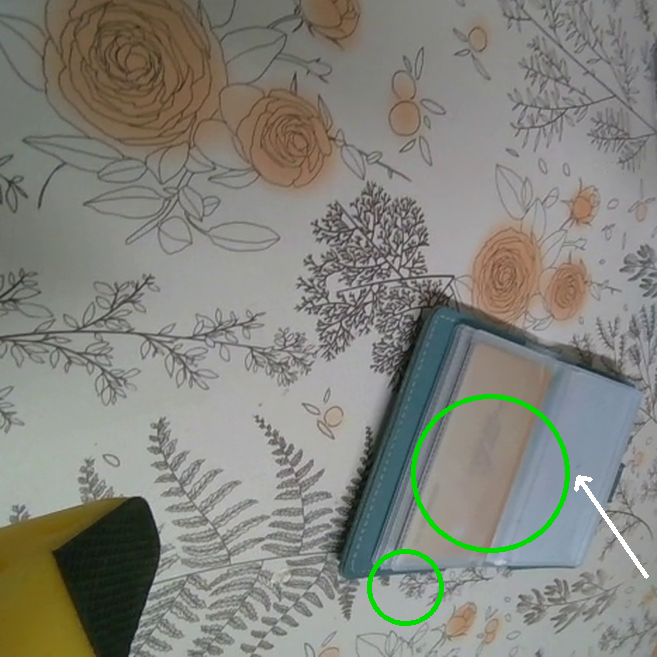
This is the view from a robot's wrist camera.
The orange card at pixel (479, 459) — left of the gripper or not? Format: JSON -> {"value": false}
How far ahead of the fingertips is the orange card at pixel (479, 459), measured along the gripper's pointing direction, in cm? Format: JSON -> {"value_cm": 10.5}
